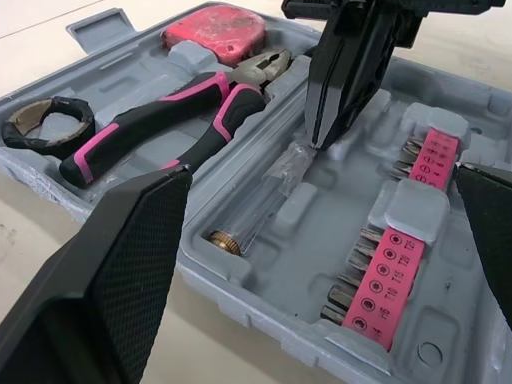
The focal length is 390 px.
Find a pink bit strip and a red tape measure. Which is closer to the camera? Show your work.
Pink bit strip: pixel (395, 250), depth ≈ 15.3 cm
Red tape measure: pixel (215, 31), depth ≈ 28.2 cm
Depths: 15.3 < 28.2
Answer: pink bit strip
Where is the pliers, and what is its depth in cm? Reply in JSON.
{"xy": [159, 127], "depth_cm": 20.8}
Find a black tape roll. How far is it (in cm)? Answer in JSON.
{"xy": [44, 119], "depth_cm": 21.0}
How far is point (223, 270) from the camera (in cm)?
14.1
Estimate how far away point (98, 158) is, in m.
0.182
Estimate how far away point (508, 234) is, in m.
0.078
